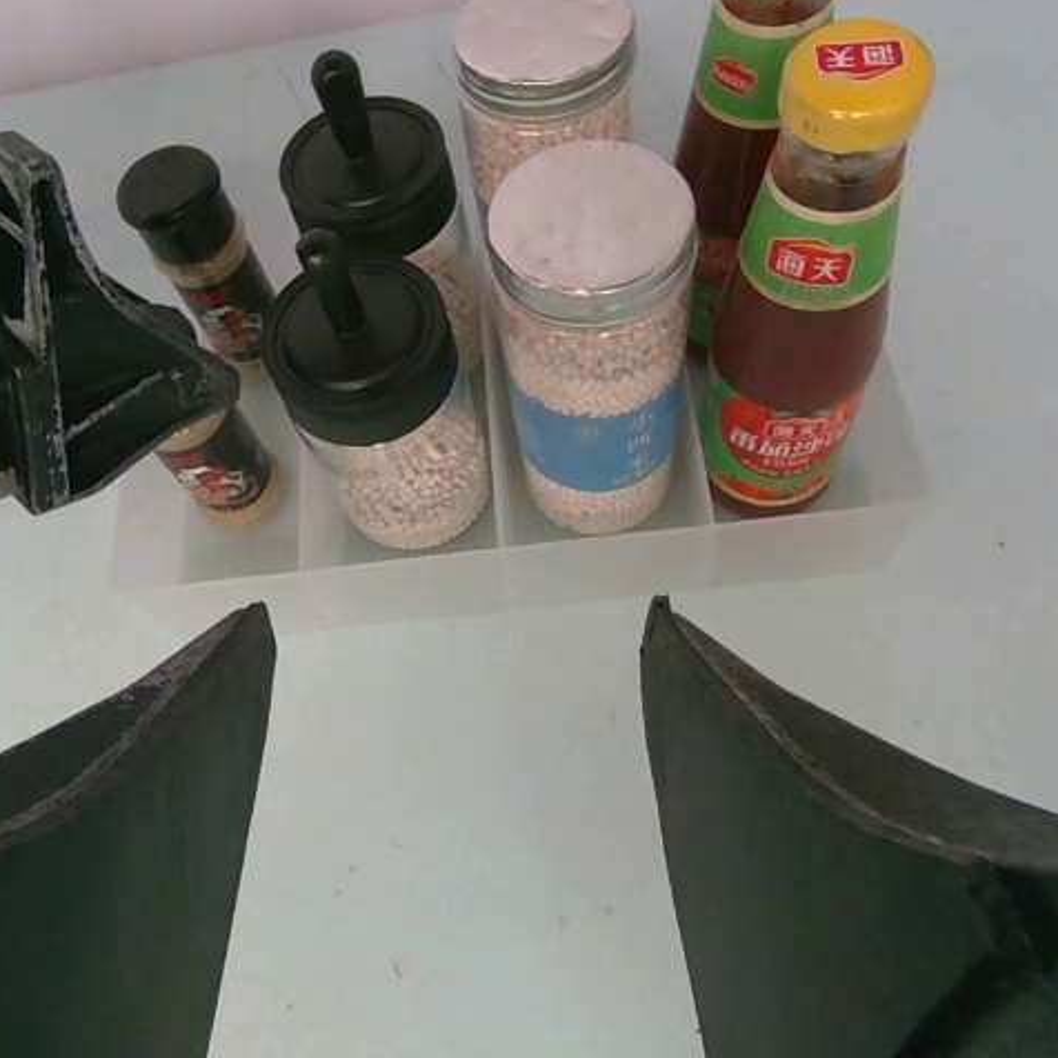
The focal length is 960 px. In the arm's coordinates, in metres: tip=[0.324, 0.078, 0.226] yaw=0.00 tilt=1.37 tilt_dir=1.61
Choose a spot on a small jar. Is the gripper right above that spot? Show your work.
Small jar: pixel (543, 41)
Going straight down, the gripper lands at: (567, 846)
Error right in the picture ≈ 0.017 m, ignoring height (the point only appears left of the landing spot because of the viewpoint)
Error up in the picture ≈ 0.213 m
Picture right, in the arm's axes = (cos(yaw), sin(yaw)) = (cos(0.00), sin(0.00)) = (1.000, 0.000)
Picture up, in the arm's axes = (-sin(yaw), cos(yaw)) = (0.000, 1.000)
Move = error right × picture right + error up × picture up = 0.017 × (1.000, 0.000) + 0.213 × (0.000, 1.000) = (0.017, 0.213) m
New position = tip + move = (0.324, 0.078) + (0.017, 0.213) = (0.341, 0.291) m
Distance to move = √(0.017² + 0.213²) = 0.214 m
Lined up (within 0.02 m)? 0.214 ≥ 0.02, so no
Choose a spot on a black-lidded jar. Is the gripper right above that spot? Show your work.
Black-lidded jar: pixel (170, 196)
Going straight down, the gripper lands at: (567, 846)
Error right in the picture ≈ -0.126 m
Error up in the picture ≈ 0.217 m
Picture right, in the arm's axes = (cos(yaw), sin(yaw)) = (cos(0.00), sin(0.00)) = (1.000, 0.000)
Picture up, in the arm's axes = (-sin(yaw), cos(yaw)) = (0.000, 1.000)
Move = error right × picture right + error up × picture up = -0.126 × (1.000, 0.000) + 0.217 × (0.000, 1.000) = (-0.126, 0.217) m
New position = tip + move = (0.324, 0.078) + (-0.126, 0.217) = (0.198, 0.295) m
Distance to move = √((-0.126)² + 0.217²) = 0.251 m
Lined up (within 0.02 m)? 0.251 ≥ 0.02, so no
